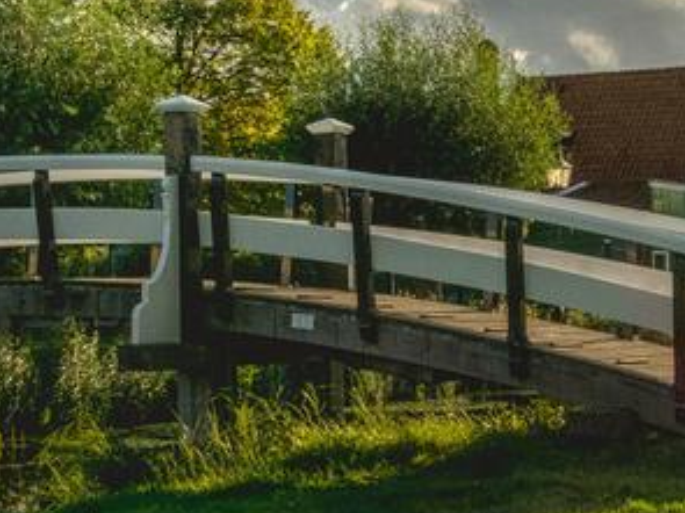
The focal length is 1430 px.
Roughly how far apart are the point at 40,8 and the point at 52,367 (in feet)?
18.1

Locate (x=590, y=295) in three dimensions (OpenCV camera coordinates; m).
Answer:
(1.93, 0.31, 11.06)

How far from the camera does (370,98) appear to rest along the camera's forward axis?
2538 centimetres

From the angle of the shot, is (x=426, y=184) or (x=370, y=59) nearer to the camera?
(x=426, y=184)

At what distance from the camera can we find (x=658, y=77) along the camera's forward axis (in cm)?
4029

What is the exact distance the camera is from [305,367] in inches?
693

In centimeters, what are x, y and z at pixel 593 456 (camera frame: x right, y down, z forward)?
(183, 147, 1037)

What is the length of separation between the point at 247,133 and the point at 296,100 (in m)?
12.4

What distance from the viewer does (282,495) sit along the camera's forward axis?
969 cm

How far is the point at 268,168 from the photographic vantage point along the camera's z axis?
13202mm

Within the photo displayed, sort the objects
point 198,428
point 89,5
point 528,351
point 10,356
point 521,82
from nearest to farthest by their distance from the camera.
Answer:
point 528,351, point 198,428, point 10,356, point 89,5, point 521,82

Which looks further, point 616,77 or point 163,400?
point 616,77

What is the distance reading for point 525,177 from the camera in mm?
26323

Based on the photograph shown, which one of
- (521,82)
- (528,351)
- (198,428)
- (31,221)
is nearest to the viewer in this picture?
(528,351)

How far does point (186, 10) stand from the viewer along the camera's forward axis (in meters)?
38.9

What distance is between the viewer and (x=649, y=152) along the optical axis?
125 feet

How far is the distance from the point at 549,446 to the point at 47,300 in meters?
5.98

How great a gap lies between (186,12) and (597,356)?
95.3ft

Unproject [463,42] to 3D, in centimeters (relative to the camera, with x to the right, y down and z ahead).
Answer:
(224, -396, 2650)

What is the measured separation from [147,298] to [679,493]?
5.92m

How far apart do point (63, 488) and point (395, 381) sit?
6159 mm

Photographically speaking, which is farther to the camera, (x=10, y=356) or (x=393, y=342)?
(x=10, y=356)

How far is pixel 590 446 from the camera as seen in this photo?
10705 mm
